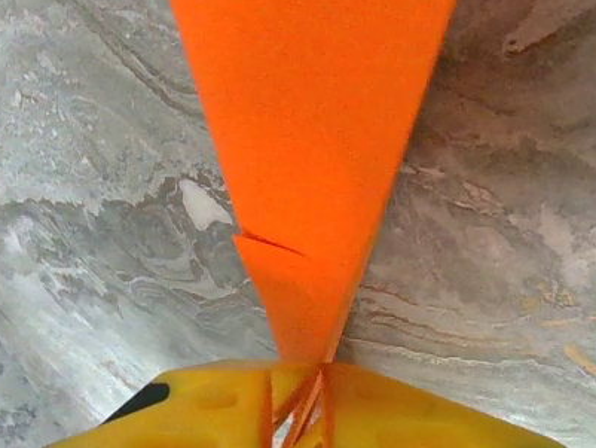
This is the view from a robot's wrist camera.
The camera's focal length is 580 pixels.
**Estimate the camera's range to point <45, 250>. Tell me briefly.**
Somewhere near 31.3 centimetres.

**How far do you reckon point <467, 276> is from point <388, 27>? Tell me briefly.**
I'd say 5.4 centimetres.

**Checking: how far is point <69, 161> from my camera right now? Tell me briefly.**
It's 22.4 centimetres away.

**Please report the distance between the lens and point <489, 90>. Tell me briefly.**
About 9.3 centimetres from the camera.

